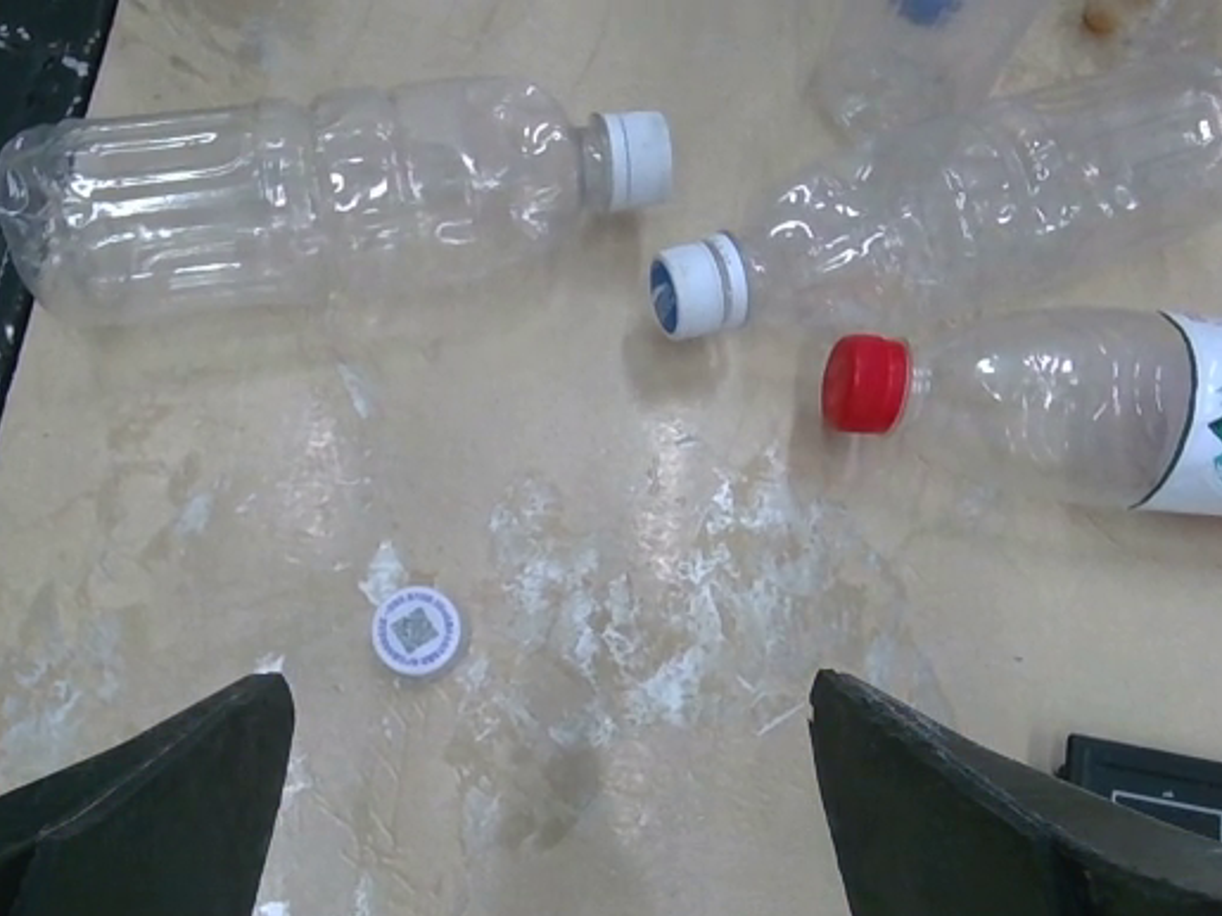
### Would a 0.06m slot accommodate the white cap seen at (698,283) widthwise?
yep

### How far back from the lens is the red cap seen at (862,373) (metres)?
0.30

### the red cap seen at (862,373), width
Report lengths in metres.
0.03

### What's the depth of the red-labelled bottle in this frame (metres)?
0.29

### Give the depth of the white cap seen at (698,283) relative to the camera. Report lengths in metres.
0.30

